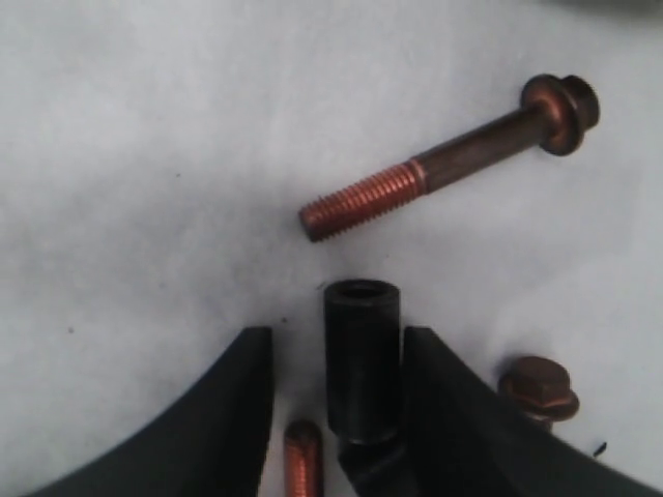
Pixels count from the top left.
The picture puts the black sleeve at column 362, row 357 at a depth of 4 inches.
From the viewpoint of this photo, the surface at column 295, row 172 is 5 inches away.
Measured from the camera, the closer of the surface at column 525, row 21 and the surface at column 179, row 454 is the surface at column 179, row 454.
